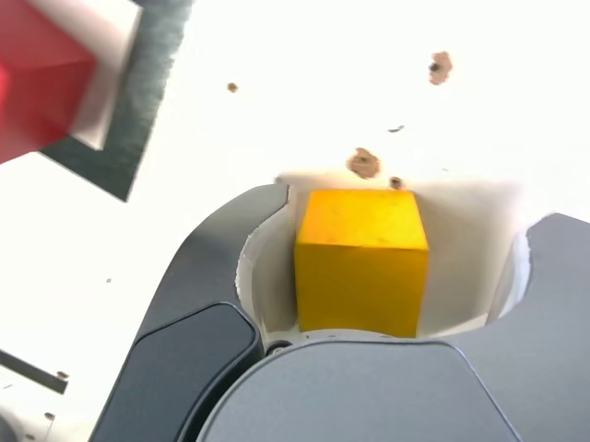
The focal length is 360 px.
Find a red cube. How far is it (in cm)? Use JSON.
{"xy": [36, 87], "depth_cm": 11.4}
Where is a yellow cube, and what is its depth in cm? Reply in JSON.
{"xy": [360, 260], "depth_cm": 10.8}
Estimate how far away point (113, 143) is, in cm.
15.0
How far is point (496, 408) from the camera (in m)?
0.050
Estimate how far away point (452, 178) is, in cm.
13.2
